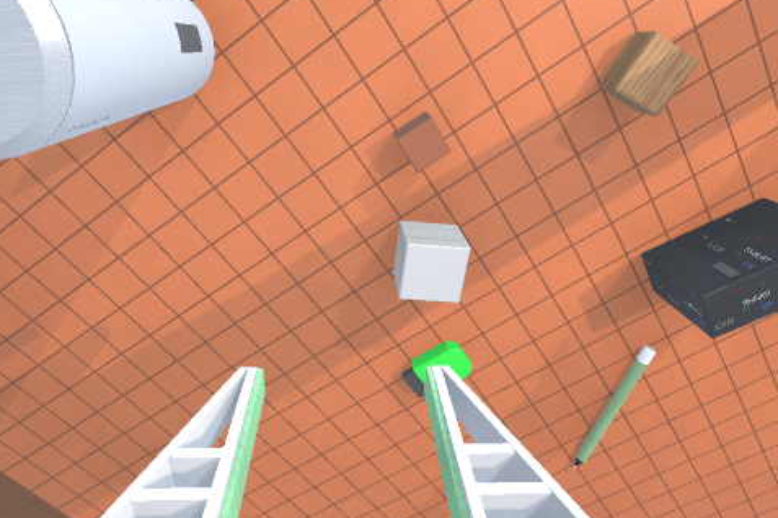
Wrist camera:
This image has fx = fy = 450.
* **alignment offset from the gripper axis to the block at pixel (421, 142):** 3.9 cm right; 0.9 cm up
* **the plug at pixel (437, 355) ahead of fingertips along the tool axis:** 16.0 cm
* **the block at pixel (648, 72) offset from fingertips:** 14.8 cm right; 4.2 cm up; 15.8 cm forward
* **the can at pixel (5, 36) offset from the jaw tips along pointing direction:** 4.4 cm
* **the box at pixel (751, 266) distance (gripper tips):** 24.9 cm
